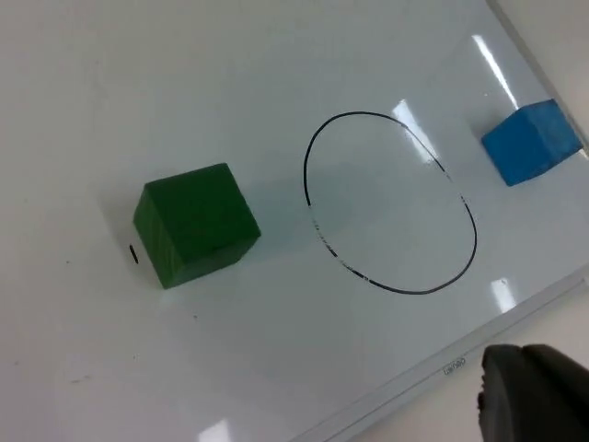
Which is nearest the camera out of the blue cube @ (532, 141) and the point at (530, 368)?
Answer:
point at (530, 368)
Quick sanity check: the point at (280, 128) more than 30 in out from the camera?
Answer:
No
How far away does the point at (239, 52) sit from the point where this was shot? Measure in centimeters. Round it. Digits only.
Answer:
44
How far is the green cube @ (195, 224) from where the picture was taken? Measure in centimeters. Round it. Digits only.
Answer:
30
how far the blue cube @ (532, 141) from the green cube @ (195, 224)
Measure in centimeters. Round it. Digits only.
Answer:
31
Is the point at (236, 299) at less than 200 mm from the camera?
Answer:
No
